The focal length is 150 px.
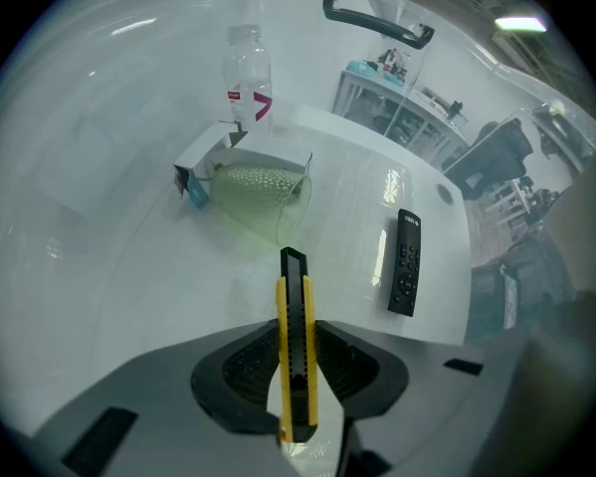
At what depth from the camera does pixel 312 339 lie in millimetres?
91

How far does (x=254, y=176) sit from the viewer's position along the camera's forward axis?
150 millimetres

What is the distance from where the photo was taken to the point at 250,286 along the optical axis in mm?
163

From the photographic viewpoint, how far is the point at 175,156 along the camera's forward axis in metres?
0.23

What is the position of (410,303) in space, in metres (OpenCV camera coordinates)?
(0.144, 0.082, 0.156)

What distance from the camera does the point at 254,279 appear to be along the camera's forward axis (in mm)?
166

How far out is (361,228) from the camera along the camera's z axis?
8.25 inches

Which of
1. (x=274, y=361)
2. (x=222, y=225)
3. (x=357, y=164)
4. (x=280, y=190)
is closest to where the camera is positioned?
(x=274, y=361)

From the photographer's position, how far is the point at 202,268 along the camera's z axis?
16.3 centimetres

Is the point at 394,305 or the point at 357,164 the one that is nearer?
the point at 394,305

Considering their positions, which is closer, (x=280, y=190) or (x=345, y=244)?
(x=280, y=190)

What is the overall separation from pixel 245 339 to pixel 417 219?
273 millimetres

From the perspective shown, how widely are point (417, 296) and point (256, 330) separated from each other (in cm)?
22.7

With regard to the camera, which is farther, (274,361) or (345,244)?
(345,244)

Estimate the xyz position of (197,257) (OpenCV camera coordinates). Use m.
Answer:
(-0.127, 0.023, 0.168)

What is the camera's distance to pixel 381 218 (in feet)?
0.72

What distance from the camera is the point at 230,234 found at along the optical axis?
7.24 inches

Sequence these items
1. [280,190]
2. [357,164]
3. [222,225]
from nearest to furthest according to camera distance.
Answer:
[280,190] < [222,225] < [357,164]

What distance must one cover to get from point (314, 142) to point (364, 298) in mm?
292

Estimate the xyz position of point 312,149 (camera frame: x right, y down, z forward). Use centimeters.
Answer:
(2.8, -17.0, 26.4)

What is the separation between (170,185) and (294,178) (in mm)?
223

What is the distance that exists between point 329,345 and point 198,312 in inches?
6.00

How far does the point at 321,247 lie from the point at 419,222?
169 millimetres
